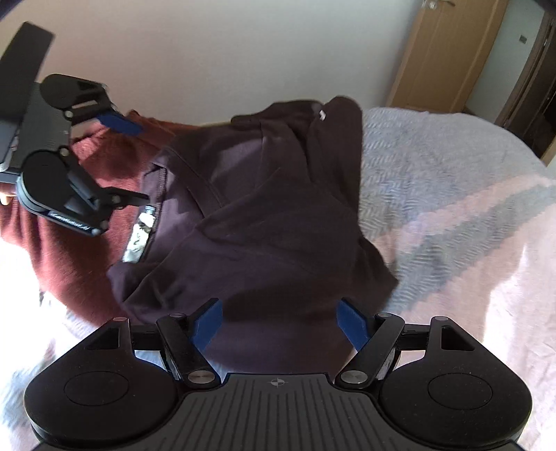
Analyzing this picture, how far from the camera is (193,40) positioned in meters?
0.687

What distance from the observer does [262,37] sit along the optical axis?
775 millimetres

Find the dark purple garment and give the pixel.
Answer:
[263,208]

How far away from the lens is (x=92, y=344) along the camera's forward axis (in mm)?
65

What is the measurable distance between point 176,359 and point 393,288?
0.727 feet

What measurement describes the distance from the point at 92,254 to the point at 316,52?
3.721 ft

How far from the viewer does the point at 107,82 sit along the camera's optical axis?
65.0 centimetres

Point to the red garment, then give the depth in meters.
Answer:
(87, 263), 0.198 meters

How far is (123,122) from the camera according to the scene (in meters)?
0.224

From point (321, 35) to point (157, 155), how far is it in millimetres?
1020

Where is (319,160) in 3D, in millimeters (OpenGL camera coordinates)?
(46, 100, -300)

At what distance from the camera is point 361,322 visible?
0.100 m

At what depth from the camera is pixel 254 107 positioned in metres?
1.052

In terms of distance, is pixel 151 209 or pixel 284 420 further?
pixel 151 209

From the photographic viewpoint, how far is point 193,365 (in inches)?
2.47

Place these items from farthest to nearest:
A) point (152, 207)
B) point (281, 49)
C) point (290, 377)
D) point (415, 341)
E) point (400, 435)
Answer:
point (281, 49) → point (152, 207) → point (415, 341) → point (290, 377) → point (400, 435)

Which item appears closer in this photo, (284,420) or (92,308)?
(284,420)

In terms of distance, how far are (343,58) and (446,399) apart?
1292mm

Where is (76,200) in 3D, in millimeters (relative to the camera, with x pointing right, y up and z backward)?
(-166, 34, -158)

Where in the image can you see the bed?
[469, 214]
